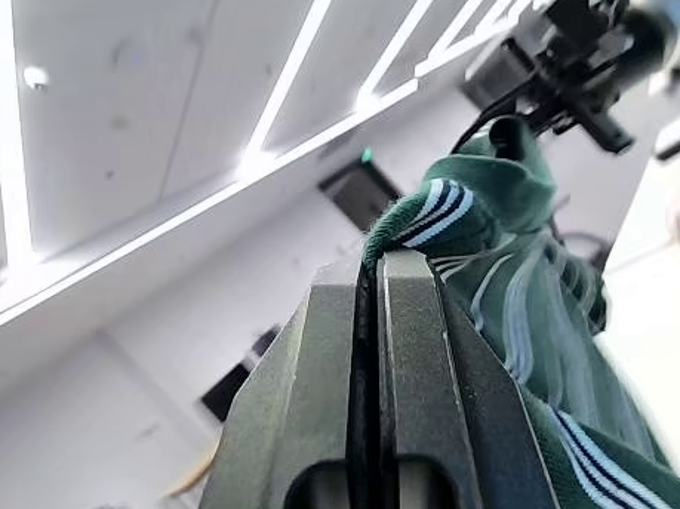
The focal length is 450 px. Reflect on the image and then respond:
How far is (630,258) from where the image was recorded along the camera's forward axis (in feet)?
2.921

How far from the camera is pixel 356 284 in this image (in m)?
0.081

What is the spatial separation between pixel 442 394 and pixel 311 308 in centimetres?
2.5

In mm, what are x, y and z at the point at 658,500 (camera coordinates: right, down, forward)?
(58, 45, 82)

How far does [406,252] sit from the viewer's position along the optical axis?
9.1 centimetres

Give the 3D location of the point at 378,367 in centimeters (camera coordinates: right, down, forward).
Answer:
(0.6, 1.8, 7.1)

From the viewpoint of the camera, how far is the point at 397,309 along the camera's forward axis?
0.072 meters

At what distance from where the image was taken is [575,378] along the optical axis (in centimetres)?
13.1

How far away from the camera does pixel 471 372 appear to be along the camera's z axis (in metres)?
0.064

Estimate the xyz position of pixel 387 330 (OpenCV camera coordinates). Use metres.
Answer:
(0.007, 0.012, 0.068)

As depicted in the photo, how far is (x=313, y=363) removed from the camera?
0.066 m

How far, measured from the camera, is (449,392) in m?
0.060

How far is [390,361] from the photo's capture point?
64 mm
